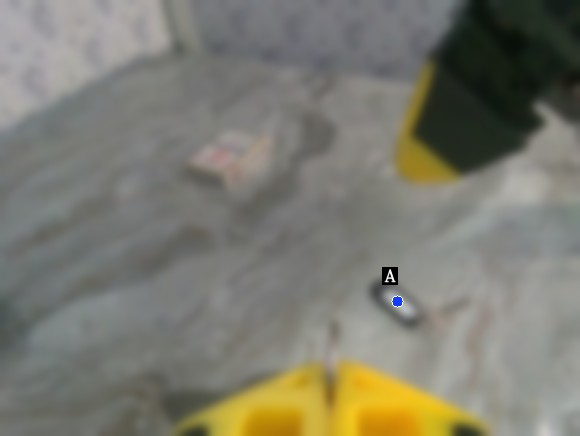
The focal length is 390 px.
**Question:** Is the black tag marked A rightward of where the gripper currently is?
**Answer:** Yep

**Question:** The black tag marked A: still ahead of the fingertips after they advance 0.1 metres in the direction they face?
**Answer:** Yep

